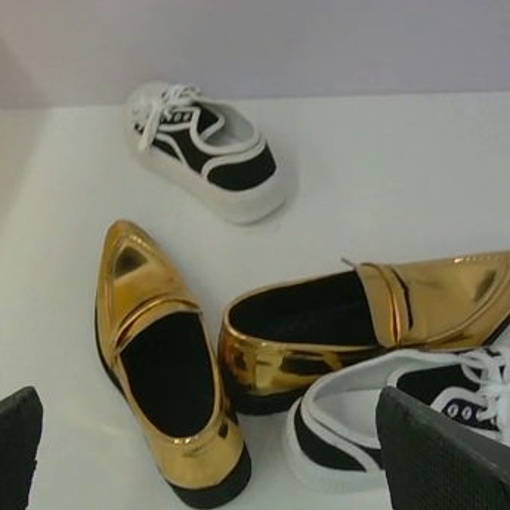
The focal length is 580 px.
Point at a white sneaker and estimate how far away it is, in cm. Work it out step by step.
Pixel: (191, 138)
Edges: (182, 187), (234, 110)
Span in pixels = sqrt((234 - 182)^2 + (187 - 110)^2) = 93 px
Actual span ≈ 9.6 cm
Distance = focal length * actual span / span in pixels = 580 * 9.6 / 93 = 59.9 cm
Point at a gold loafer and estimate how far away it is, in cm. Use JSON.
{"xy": [154, 352], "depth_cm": 44.8}
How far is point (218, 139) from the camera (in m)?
0.581
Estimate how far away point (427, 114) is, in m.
0.659
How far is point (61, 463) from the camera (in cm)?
49.2
